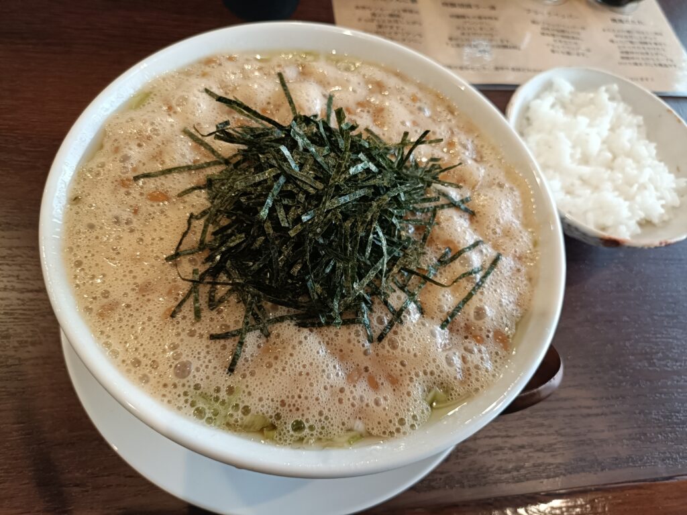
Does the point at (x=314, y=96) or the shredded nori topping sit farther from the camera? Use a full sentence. Comparing the shredded nori topping and the point at (x=314, y=96), the more distant object is the point at (x=314, y=96).
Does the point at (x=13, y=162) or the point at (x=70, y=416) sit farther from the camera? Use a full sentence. Comparing the point at (x=70, y=416) and the point at (x=13, y=162), the more distant object is the point at (x=13, y=162).
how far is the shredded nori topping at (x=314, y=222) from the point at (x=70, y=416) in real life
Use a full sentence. The actual distance between the point at (x=70, y=416) and the shredded nori topping at (x=314, y=222) is close to 13.7 centimetres.
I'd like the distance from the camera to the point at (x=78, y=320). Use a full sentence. Relative to the camera, the point at (x=78, y=320) sits at a depth of 20.4 centimetres.
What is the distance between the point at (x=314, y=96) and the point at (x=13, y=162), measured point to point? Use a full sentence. Going straight from the point at (x=314, y=96) to the point at (x=13, y=162) covers 16.0 centimetres.
